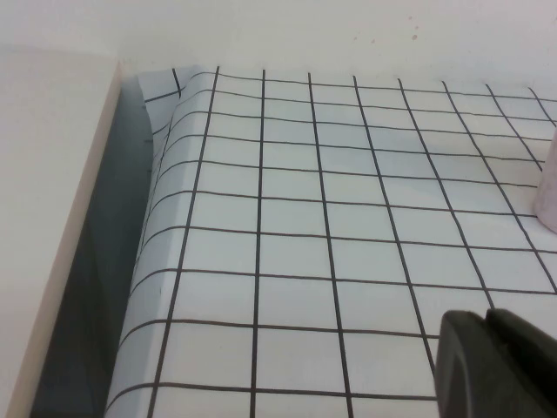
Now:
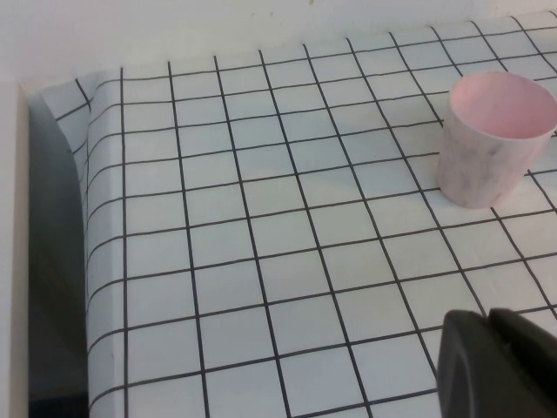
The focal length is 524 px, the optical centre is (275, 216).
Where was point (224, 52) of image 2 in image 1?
[319, 70]
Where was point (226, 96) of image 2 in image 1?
[315, 103]
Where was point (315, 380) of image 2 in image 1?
[382, 362]
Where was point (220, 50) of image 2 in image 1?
[315, 68]
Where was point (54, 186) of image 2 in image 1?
[121, 175]
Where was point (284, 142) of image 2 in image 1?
[369, 148]
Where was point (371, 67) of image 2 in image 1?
[465, 107]
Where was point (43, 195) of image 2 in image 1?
[109, 182]
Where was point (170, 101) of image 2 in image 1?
[259, 97]
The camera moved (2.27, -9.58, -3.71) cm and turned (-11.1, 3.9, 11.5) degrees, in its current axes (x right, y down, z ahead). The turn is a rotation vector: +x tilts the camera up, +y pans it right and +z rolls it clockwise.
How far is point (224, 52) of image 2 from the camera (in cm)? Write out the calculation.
Match in image 1: (319, 70)
Lens distortion: small
With the camera's turn undone = (319, 70) rotated by (11.1, -3.9, -11.5) degrees = (242, -49)
Parallax in y = -49 − 52 = -101 px
Pixels from centre = -49 − 216 = -265 px
Depth = (focal length × move down − pixels from centre × move ahead) ÷ parallax = (524 × (-9.58) − (-265) × (-3.71)) ÷ (-101) = (-5019.92 − 983.15) ÷ (-101) = -6003.07 ÷ (-101) = 59.4 cm
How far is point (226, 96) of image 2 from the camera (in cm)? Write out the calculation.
Match in image 1: (315, 103)
Lens distortion: small
With the camera's turn undone = (315, 103) rotated by (11.1, -3.9, -11.5) degrees = (245, -11)
Parallax in y = -11 − 96 = -107 px
Pixels from centre = -11 − 216 = -227 px
Depth = (focal length × move down − pixels from centre × move ahead) ÷ parallax = (524 × (-9.58) − (-227) × (-3.71)) ÷ (-107) = (-5019.92 − 842.17) ÷ (-107) = -5862.09 ÷ (-107) = 54.8 cm
